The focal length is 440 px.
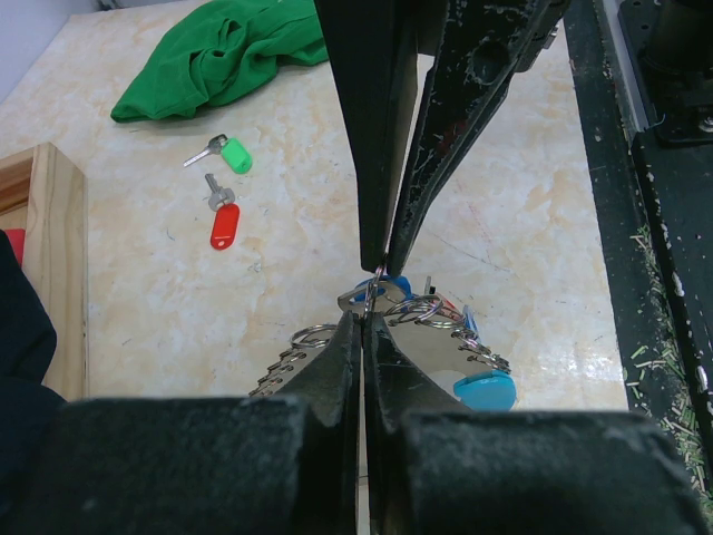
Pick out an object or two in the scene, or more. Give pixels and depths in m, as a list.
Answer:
- table [535, 223]: 0.334 m

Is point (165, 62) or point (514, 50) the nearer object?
point (514, 50)

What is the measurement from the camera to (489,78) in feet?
0.309

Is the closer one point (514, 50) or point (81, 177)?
point (514, 50)

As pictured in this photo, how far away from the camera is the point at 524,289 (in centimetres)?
30.8

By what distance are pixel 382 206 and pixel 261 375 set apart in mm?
220

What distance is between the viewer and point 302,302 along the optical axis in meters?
0.335

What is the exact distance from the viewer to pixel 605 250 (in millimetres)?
328

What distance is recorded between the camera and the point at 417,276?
0.329 meters

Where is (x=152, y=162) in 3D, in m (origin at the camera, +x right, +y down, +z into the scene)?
(-0.221, -0.111, 0.454)

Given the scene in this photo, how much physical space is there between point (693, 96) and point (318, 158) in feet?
1.037

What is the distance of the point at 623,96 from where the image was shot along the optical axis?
0.392 meters

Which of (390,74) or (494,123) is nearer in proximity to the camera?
(390,74)

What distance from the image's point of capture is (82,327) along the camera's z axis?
0.354 metres

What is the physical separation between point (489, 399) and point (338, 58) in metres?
0.142

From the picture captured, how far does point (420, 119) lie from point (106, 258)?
382 millimetres

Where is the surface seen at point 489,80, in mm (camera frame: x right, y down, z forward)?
(28, -41, 94)

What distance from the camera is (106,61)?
1.907 feet
